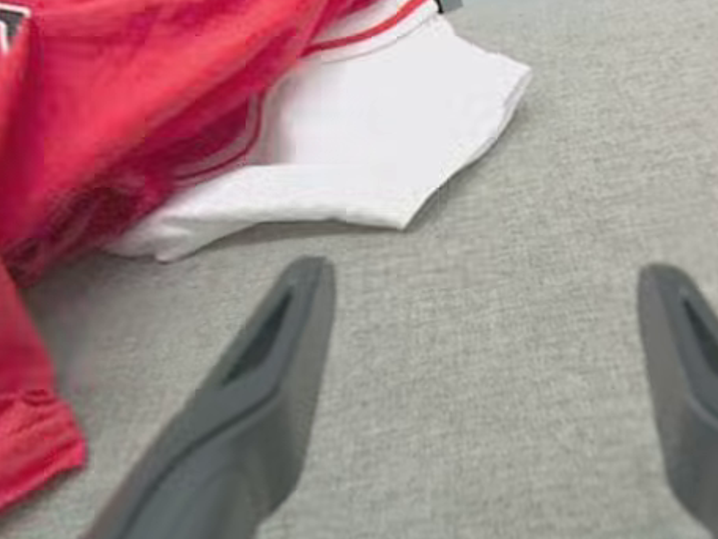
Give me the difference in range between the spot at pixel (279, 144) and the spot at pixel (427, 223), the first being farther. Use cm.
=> 3.5cm
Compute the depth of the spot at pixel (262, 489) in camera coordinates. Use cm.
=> 8.7cm
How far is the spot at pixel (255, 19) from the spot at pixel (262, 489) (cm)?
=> 18.4cm
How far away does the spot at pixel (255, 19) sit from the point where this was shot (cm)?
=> 24.0cm
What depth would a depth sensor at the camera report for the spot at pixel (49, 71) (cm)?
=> 23.8cm
